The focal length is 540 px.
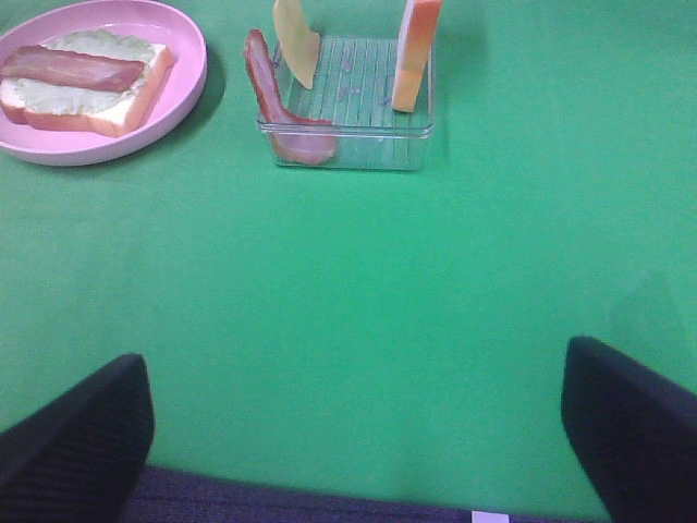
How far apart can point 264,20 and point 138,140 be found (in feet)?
0.665

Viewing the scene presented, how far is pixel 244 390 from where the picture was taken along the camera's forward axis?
0.341 metres

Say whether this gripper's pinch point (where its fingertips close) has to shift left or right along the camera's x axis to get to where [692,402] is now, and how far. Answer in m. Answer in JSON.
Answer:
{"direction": "right", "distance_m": 0.055}

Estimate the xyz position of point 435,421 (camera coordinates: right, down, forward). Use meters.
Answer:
(0.052, 0.106, 0.325)

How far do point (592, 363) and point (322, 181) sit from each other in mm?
342

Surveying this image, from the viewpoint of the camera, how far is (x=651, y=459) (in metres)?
0.090

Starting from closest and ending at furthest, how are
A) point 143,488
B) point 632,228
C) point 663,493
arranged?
point 663,493, point 143,488, point 632,228

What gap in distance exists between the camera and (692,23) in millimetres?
526

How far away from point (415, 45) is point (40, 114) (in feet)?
1.016

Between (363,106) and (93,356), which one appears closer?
(93,356)

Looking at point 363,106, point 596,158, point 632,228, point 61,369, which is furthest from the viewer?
point 363,106

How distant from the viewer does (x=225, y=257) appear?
1.302 feet

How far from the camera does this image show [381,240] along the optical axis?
400 millimetres

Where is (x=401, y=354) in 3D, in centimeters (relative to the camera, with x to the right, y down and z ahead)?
(3.4, 7.2, 34.9)

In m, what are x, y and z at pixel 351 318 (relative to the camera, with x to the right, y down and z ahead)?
(0.002, 0.051, 0.365)

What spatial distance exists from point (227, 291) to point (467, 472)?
0.193 metres

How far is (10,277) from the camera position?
0.395m

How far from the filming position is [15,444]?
82 millimetres

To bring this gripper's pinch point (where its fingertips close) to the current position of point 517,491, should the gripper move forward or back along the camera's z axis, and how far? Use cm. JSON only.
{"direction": "forward", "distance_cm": 18.2}

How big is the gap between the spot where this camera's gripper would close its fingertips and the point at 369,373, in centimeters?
22.9

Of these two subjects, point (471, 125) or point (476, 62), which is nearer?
point (471, 125)

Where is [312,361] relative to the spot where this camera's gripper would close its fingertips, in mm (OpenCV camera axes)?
(-23, 45, 229)

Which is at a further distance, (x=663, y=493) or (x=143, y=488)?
(x=143, y=488)

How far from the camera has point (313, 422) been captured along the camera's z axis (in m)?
0.328

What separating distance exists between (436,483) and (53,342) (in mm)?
260

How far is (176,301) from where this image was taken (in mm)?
378

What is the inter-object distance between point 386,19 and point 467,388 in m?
0.383
